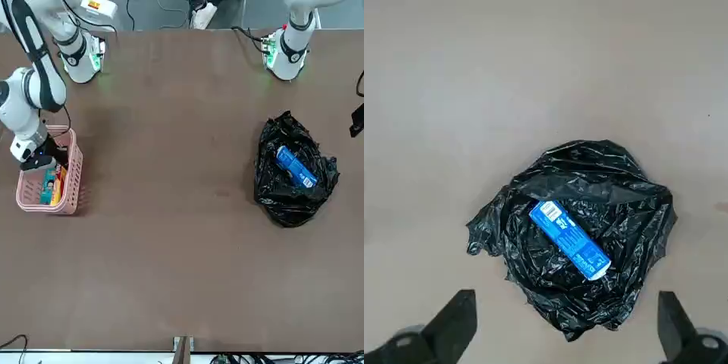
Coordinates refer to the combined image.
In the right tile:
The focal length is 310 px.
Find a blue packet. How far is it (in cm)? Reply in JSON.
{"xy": [570, 239], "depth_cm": 58.4}
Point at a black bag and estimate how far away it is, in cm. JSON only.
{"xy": [640, 215], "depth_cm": 62.7}
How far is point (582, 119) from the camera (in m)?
0.60
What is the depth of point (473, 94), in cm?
59.2
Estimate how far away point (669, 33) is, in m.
0.58
